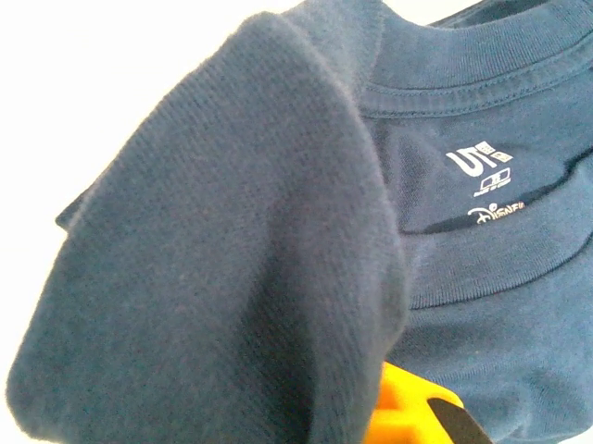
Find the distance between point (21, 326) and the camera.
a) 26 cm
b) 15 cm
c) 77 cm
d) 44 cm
b)
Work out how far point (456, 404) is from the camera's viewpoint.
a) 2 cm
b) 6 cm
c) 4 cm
b)
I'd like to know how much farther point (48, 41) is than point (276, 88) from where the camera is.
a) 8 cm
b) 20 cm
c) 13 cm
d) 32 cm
a)
